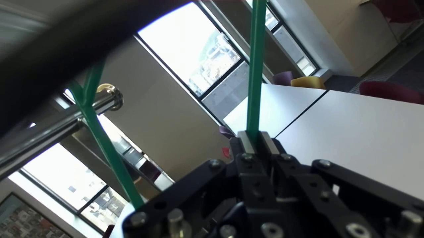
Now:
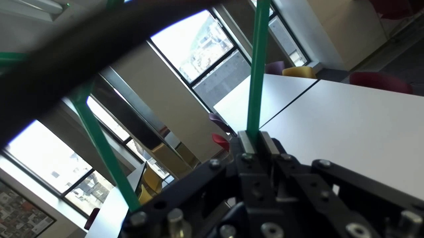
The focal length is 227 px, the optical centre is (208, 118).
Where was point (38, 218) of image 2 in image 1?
[56, 235]
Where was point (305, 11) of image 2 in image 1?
[310, 20]
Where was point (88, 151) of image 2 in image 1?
[101, 168]
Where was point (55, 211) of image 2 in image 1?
[71, 228]
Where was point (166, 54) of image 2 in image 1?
[174, 69]
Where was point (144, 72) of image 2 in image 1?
[154, 88]
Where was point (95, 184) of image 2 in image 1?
[110, 198]
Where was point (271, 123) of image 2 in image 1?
[282, 135]
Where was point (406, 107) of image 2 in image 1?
[421, 118]
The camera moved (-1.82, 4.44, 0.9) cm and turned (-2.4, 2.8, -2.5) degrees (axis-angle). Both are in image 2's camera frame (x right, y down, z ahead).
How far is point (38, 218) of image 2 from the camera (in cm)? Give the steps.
In image 1: (56, 235)
Lens distortion: small
Without the rotation = (56, 235) rotated by (2.4, -2.8, 2.5) degrees = (38, 220)
Shift in y = 220 - 218 = 2 px, too small to triangulate
Estimated depth ≈ 375.8 cm
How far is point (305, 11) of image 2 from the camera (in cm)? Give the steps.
In image 1: (310, 20)
Lens distortion: small
Without the rotation = (310, 20) rotated by (2.4, -2.8, 2.5) degrees = (303, 15)
Shift in y = 15 - 11 = 4 px, too small to triangulate
Estimated depth ≈ 298.2 cm
